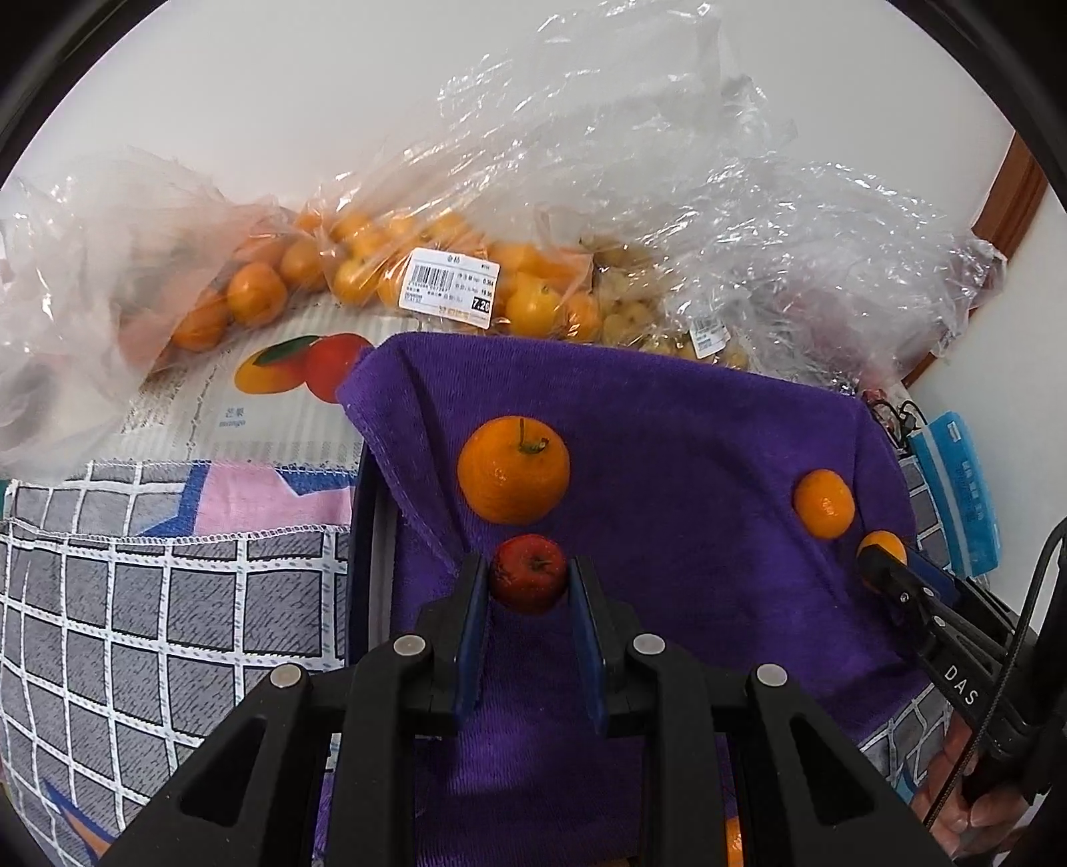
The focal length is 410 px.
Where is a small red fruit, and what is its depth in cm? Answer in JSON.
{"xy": [529, 573], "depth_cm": 10.6}
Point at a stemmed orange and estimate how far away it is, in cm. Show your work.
Position in the image: (514, 468)
Edge pixels: (457, 471), (570, 471)
Span in pixels = 570 - 457 = 113 px
Actual span ≈ 4.2 cm
Distance = focal length × actual span / span in pixels = 410 × 4.2 / 113 = 15.2 cm
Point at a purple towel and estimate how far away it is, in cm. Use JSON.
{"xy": [667, 459], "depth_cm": 20.3}
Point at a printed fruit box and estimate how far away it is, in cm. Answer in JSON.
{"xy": [266, 380], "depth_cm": 18.4}
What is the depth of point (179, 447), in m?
0.153
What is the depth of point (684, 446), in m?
0.208
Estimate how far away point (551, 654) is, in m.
0.144
